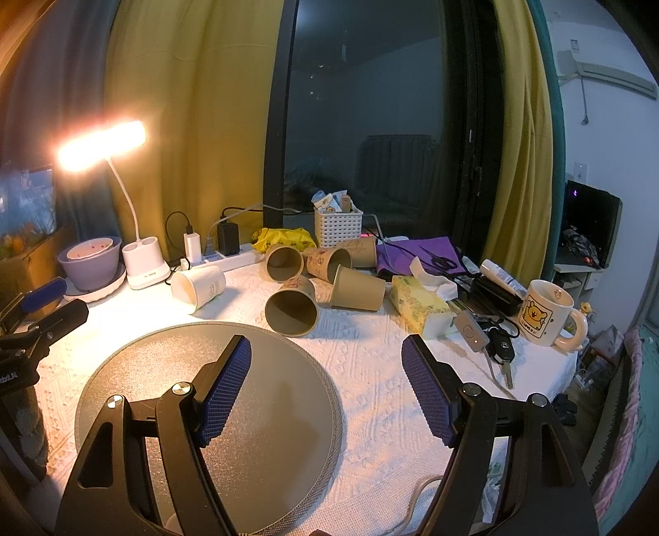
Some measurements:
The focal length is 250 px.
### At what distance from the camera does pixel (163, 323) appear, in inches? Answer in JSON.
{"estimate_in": 13.1}

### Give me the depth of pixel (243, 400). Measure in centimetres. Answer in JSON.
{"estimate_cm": 23.2}

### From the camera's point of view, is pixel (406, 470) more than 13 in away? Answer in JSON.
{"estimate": false}

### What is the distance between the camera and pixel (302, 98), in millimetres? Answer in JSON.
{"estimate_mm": 571}

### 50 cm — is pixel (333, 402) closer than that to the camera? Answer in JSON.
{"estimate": true}

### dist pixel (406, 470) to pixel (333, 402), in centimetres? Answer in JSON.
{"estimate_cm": 10.6}

